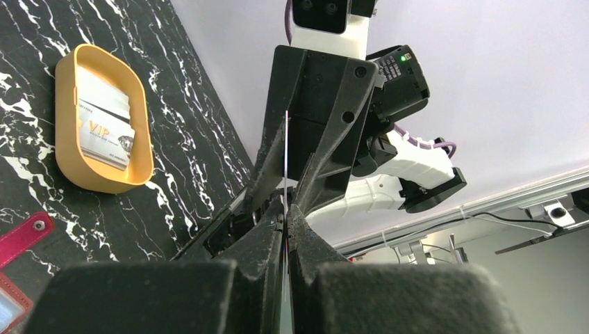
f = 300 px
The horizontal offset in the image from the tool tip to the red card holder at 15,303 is 0.221 metres left.
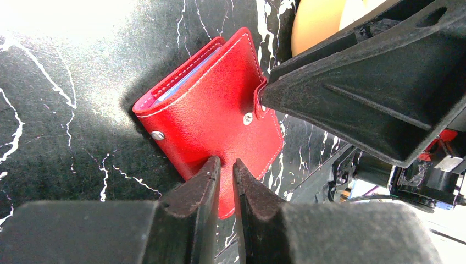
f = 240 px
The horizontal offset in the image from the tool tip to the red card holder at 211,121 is 0.007 metres left.
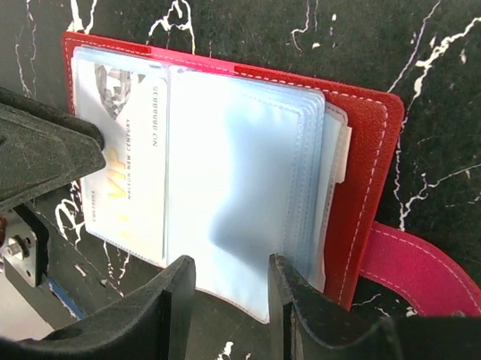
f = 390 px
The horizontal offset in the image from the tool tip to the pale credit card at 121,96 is 0.046 metres left.
